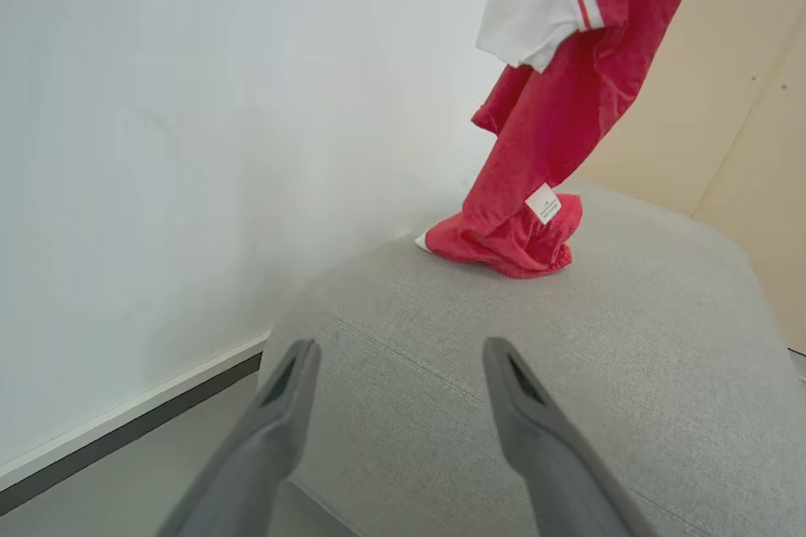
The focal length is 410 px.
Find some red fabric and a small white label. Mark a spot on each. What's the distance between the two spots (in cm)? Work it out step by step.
Red fabric: pixel (551, 111), depth ≈ 35.7 cm
Small white label: pixel (544, 201), depth ≈ 40.6 cm
Offset in the image plane ≈ 6.8 cm
Depth offset = 40.6 - 35.7 = 4.9 cm
Distance = √(offset in the image plane² + depth offset²) = √(6.8² + 4.9²) = 8.4 cm
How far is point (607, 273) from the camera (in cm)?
50.9
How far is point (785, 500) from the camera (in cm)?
28.7
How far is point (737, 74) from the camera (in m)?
1.027
